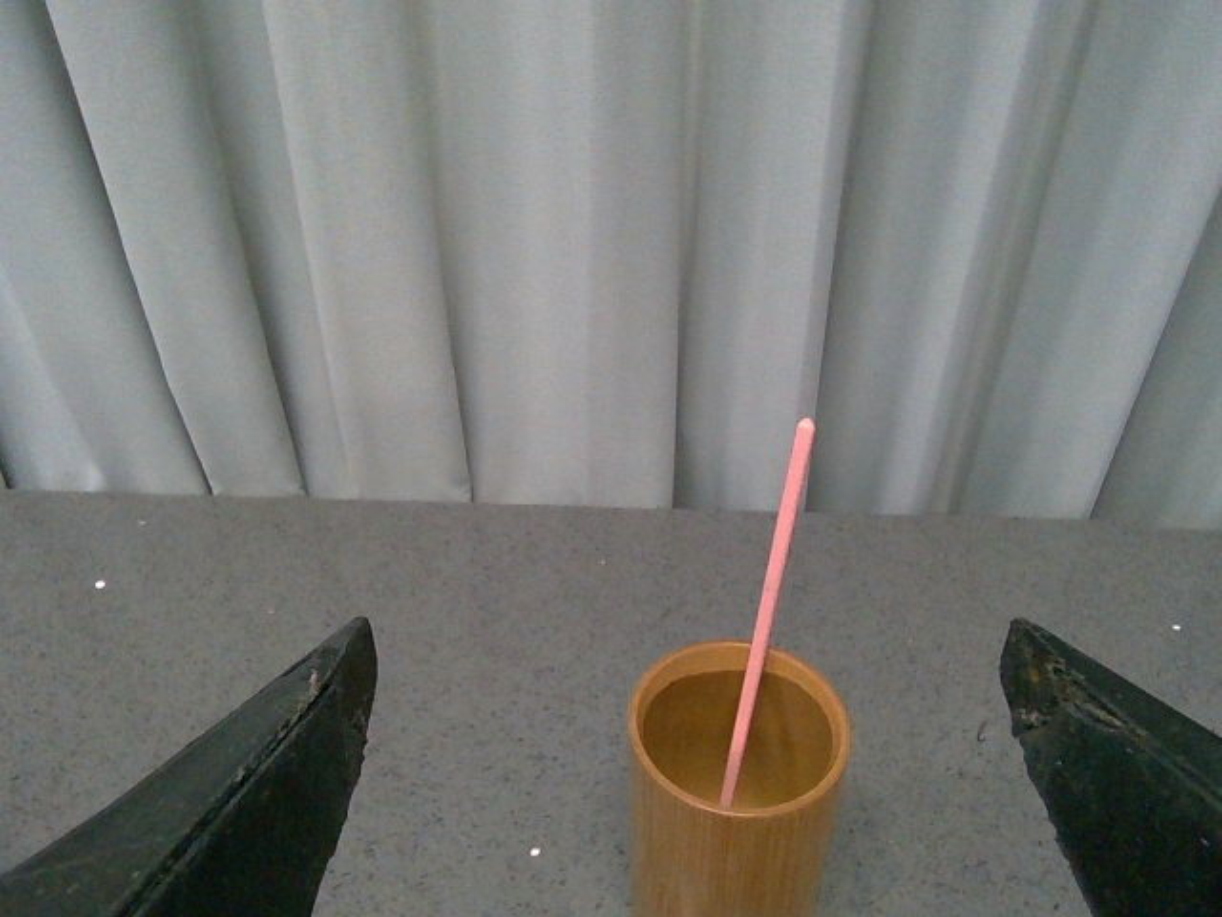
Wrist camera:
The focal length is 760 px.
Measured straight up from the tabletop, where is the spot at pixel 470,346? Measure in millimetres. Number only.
132
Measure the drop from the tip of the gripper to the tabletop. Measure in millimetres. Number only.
284
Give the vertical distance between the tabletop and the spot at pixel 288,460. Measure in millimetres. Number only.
32
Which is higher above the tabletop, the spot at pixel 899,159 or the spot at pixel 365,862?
spot at pixel 899,159
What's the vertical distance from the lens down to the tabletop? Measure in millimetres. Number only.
355
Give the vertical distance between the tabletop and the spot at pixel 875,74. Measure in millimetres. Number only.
323
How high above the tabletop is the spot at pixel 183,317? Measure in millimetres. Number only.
166
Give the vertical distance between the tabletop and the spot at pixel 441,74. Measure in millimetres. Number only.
323
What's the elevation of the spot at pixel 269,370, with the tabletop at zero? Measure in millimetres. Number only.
114
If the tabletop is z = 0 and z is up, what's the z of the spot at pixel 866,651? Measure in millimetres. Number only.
0
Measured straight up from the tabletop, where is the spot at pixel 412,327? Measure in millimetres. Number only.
157
